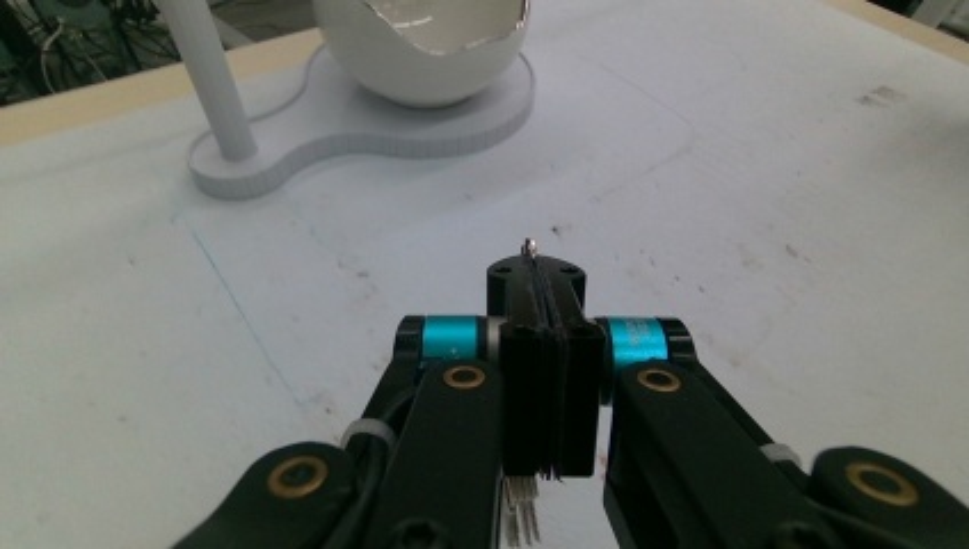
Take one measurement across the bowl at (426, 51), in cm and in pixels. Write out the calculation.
Real size ≈ 11.4 cm
Edges: (332, 53), (517, 53)
Apparent size = 517 − 332 = 185 px
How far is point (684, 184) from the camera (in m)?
0.34
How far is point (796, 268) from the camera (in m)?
0.29
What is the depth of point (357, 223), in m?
0.29
